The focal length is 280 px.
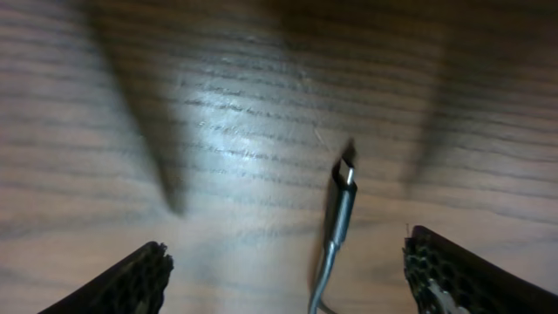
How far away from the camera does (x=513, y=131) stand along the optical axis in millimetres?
91

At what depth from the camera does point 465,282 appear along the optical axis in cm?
6.9

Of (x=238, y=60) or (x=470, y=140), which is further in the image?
(x=470, y=140)

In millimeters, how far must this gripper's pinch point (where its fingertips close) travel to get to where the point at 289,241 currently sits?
28

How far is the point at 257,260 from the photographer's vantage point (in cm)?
13.1

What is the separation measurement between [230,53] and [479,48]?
0.064 meters

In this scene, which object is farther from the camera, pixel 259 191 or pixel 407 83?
pixel 259 191

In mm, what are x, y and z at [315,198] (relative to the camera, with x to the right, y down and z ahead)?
(14, 16, 105)

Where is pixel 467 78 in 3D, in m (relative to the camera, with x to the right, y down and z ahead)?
(0.053, -0.022, 0.078)

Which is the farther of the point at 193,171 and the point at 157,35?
the point at 193,171

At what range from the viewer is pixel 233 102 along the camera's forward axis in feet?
0.255

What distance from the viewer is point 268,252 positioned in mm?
127

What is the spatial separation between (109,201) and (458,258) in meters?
0.111

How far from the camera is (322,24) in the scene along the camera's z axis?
6.6 cm

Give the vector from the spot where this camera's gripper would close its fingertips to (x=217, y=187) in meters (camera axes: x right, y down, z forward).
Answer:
(-0.020, -0.024, 0.004)

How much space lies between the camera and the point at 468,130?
0.089 m

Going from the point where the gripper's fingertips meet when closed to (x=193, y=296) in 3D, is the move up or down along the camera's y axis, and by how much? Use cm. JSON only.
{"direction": "down", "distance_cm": 4.0}

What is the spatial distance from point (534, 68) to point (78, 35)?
11.7 centimetres

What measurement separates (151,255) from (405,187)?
0.091 meters

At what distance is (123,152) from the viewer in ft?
0.281

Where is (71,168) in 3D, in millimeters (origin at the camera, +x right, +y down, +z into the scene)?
(-65, 4, 89)

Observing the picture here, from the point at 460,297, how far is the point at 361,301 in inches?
4.38

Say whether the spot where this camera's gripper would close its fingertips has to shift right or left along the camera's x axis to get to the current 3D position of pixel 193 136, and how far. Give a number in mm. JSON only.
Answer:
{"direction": "left", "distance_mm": 24}

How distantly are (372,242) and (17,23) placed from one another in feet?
0.452

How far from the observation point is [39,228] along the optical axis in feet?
0.348
